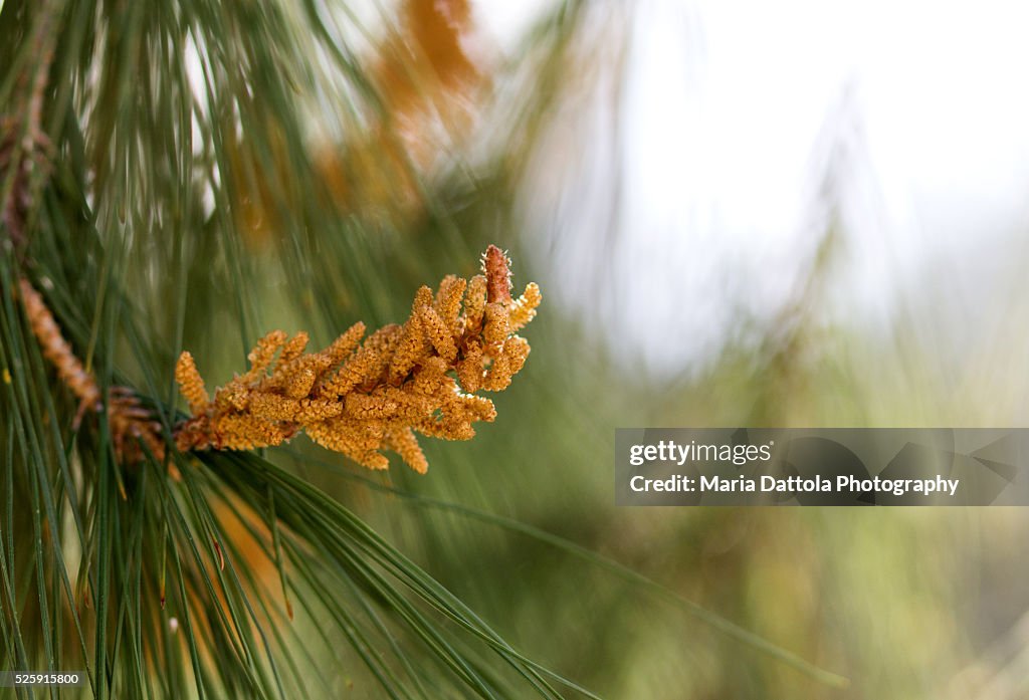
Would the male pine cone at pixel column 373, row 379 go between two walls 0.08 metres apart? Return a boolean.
true

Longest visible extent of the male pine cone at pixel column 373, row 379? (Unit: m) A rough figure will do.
The overall length of the male pine cone at pixel column 373, row 379 works out to 0.08 metres.

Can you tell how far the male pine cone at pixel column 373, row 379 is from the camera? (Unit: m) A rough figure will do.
From where the picture was taken, the male pine cone at pixel column 373, row 379 is about 0.26 metres away.

